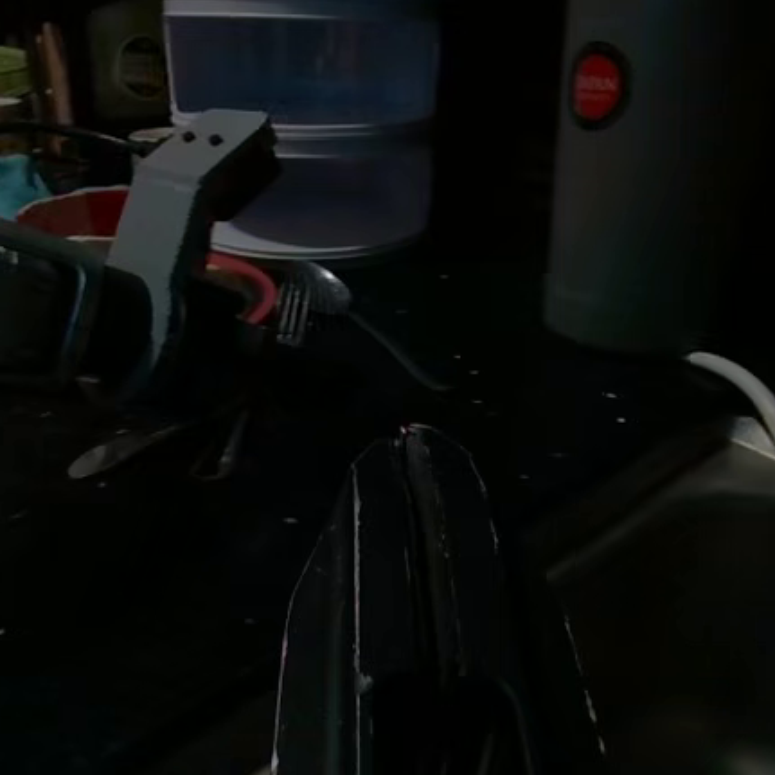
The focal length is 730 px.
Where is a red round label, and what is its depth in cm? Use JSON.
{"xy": [599, 81], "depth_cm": 40.4}
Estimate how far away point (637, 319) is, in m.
0.439
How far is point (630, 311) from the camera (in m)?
0.439
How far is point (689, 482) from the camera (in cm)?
39.5
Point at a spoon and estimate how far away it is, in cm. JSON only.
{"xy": [331, 297], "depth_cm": 51.2}
